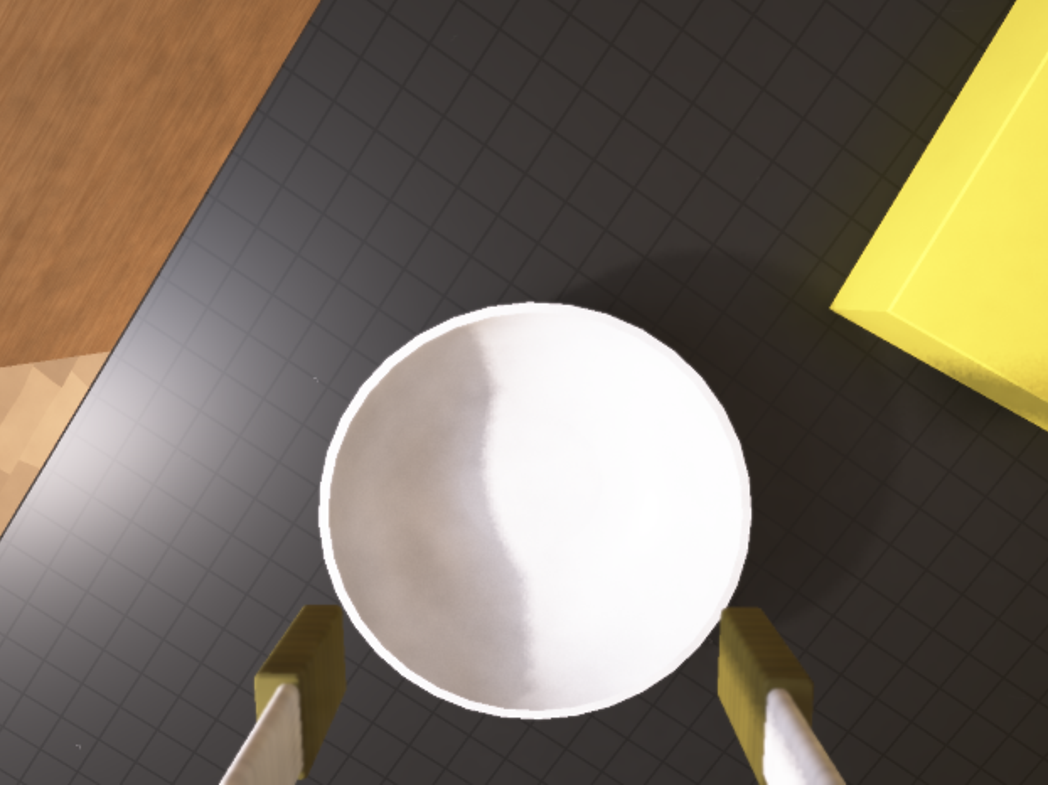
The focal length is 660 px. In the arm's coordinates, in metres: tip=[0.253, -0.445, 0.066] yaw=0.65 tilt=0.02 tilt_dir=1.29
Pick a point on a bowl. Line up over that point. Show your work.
Bowl: pixel (534, 511)
Spot straight below the gripper: (523, 480)
Offset right in the image ≈ 0.004 m
Offset up in the image ≈ -0.013 m
Image right, in the arm's axes = (cos(yaw), sin(yaw)) = (cos(0.65), sin(0.65)) = (0.796, 0.605)
Image up, in the arm's axes = (-sin(yaw), cos(yaw)) = (-0.605, 0.796)
Move = offset right × image right + offset up × image up = 0.004 × (0.796, 0.605) + (-0.013) × (-0.605, 0.796) = (0.011, -0.008) m
Target = tip + move = (0.253, -0.445) + (0.011, -0.008) = (0.264, -0.453) m
Distance to move = √(0.011² + (-0.008)²) = 0.014 m
Lined up to begin with (within 0.02 m)? 0.014 < 0.02, so yes
